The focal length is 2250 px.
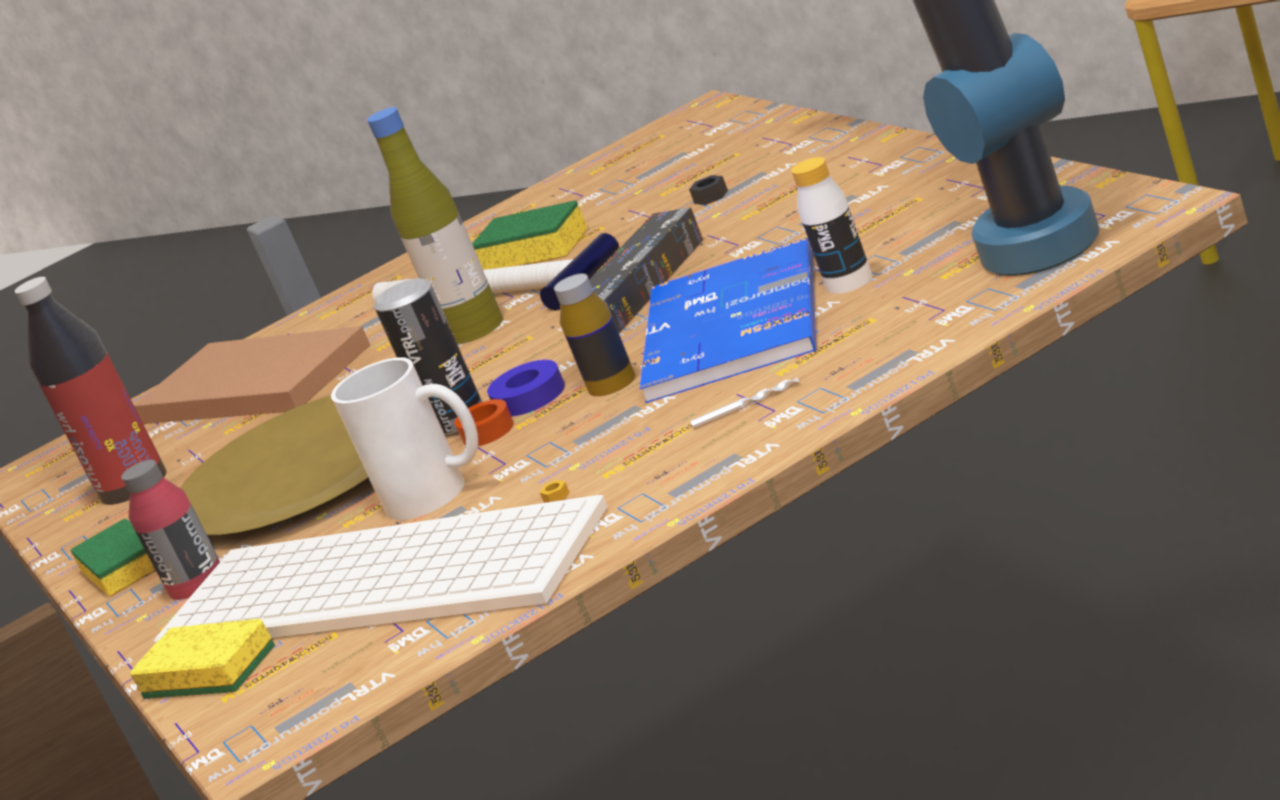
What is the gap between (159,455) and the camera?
2139 mm

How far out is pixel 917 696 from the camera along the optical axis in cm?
286.9

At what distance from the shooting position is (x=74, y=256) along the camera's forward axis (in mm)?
6290

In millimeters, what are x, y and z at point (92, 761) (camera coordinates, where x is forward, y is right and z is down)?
(3200, -779, 515)

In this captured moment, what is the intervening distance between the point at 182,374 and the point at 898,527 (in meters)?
1.302

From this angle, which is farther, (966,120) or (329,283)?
(329,283)

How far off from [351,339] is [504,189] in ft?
10.505

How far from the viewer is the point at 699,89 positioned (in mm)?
4927

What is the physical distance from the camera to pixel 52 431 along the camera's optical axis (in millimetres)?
5018

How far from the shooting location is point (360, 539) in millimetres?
1801

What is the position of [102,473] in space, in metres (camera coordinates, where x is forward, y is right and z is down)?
(2.097, -0.502, 0.069)

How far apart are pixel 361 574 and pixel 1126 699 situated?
50.09 inches

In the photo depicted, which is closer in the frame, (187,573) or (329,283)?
(187,573)

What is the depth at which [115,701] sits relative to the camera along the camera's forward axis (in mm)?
3690

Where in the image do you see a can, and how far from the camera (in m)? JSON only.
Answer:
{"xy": [427, 344], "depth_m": 1.928}

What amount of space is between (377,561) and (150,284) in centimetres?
417.6

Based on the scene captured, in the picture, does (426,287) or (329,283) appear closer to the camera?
(426,287)

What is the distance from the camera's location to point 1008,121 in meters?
1.783
